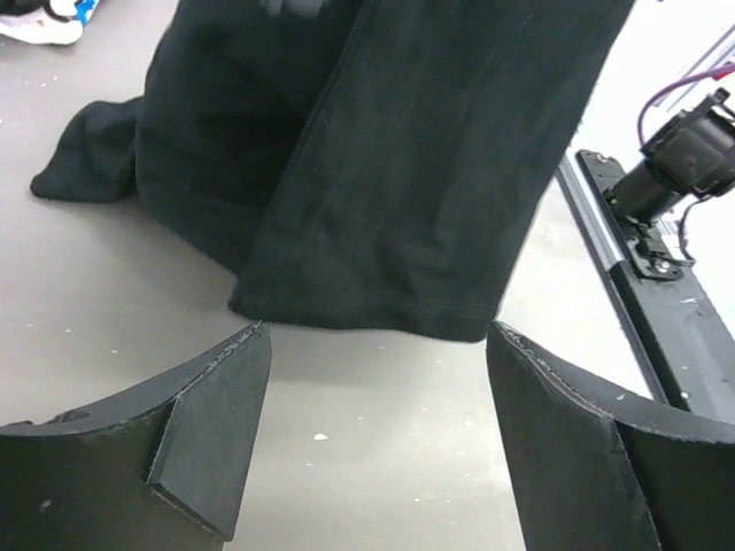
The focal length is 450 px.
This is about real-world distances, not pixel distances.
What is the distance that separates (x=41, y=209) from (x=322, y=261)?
0.731ft

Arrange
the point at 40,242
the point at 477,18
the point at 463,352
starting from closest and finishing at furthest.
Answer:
the point at 477,18
the point at 40,242
the point at 463,352

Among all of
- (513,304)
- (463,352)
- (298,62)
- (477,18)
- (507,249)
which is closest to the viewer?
(477,18)

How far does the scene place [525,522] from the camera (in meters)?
0.111

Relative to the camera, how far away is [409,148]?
168 mm

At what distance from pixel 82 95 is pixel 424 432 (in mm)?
364

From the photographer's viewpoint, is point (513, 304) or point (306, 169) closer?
point (306, 169)

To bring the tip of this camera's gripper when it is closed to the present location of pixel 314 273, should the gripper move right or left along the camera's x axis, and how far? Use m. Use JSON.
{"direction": "left", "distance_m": 0.025}

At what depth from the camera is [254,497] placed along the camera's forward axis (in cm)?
24.0

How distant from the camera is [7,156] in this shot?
0.978 feet

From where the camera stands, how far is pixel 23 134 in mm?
312

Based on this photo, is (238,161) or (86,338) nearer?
(238,161)

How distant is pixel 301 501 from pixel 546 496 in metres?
0.186

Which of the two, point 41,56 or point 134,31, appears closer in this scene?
point 41,56

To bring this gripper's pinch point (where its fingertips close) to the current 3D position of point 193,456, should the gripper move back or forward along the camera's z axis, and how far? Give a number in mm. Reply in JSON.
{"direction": "back", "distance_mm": 59}

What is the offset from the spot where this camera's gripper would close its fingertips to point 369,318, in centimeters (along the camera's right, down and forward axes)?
(-0.3, 0.0, 5.9)

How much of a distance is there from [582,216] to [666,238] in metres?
0.106

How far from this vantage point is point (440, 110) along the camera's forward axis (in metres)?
0.161

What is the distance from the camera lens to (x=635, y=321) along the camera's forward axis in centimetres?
44.0

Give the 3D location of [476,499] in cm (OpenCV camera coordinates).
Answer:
(6.5, 14.2, 28.3)

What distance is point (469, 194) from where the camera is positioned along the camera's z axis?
0.183 metres

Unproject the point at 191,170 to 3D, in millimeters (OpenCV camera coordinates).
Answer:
(-93, -54, 228)

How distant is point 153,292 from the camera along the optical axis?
0.283 metres

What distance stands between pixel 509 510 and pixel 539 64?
262mm

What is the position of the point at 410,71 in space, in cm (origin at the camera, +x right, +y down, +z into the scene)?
(1.3, -6.9, 15.1)

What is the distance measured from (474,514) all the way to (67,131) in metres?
0.372

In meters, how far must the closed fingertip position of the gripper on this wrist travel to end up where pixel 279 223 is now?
0.057
